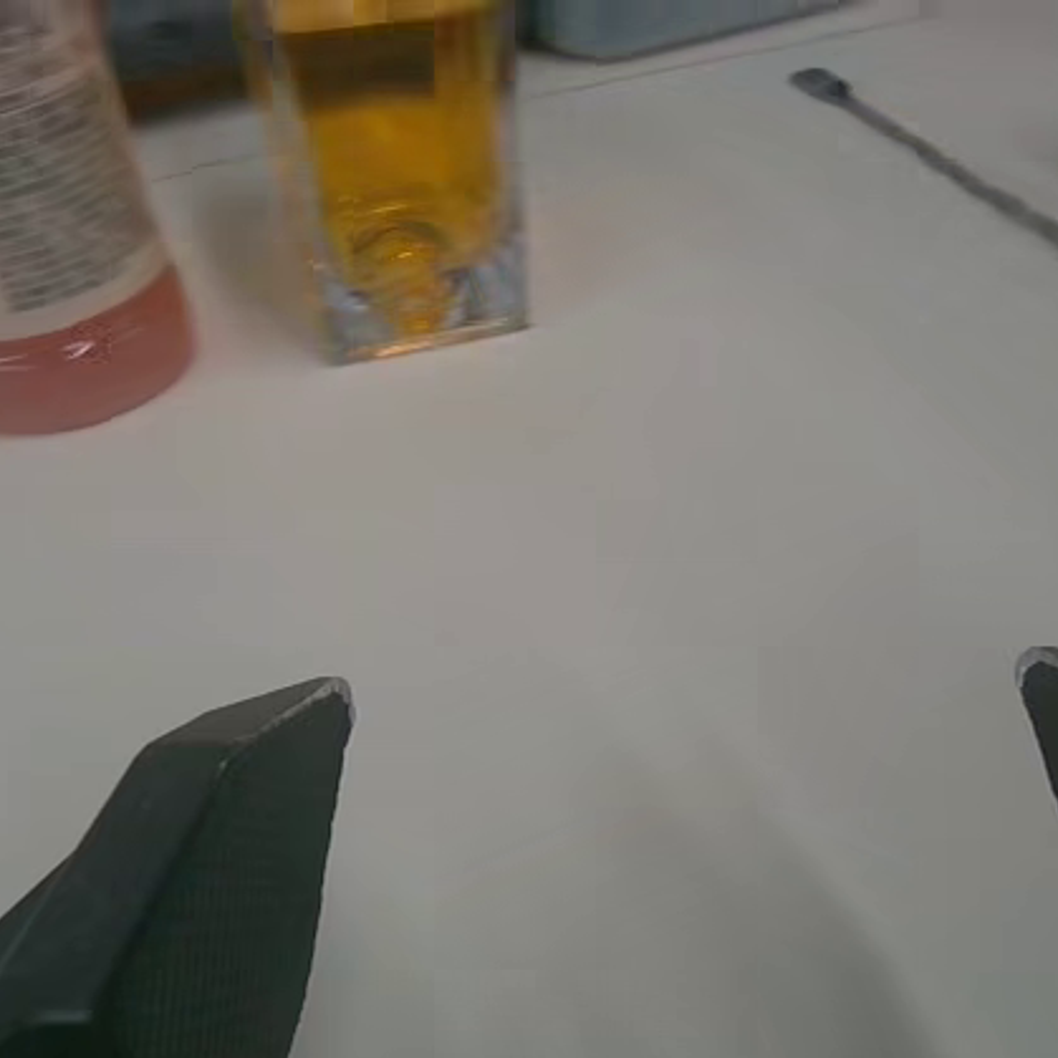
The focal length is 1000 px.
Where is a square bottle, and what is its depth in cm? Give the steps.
Pixel: (397, 180)
Opposite edges: (282, 183), (511, 169)
Span in pixels = √((511 − 282)² + (183 − 169)²) = 229 px
True span ≈ 5.1 cm
Distance from the camera = focal length × true span ÷ span in pixels = 1000 × 5.1 ÷ 229 = 22.3 cm
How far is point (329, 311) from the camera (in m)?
0.232
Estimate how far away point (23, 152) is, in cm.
18.4
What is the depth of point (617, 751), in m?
0.162
